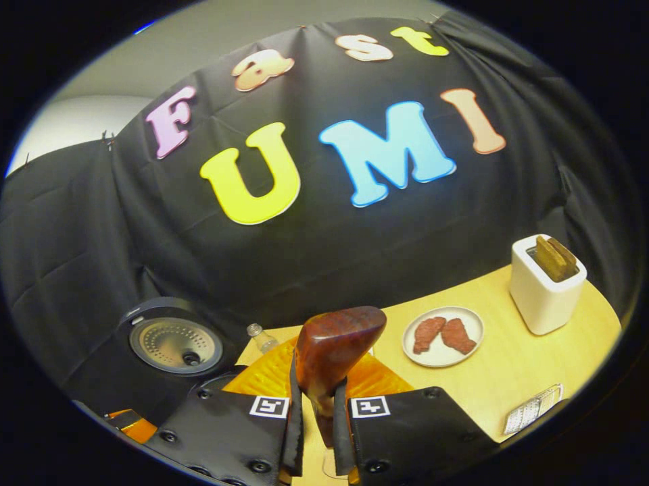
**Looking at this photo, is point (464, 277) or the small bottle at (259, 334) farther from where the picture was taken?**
Point (464, 277)

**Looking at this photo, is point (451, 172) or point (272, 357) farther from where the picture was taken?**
Point (451, 172)

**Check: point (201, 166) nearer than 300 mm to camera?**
No

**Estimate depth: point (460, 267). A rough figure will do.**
Roughly 670 mm

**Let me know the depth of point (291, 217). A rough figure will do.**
Roughly 670 mm

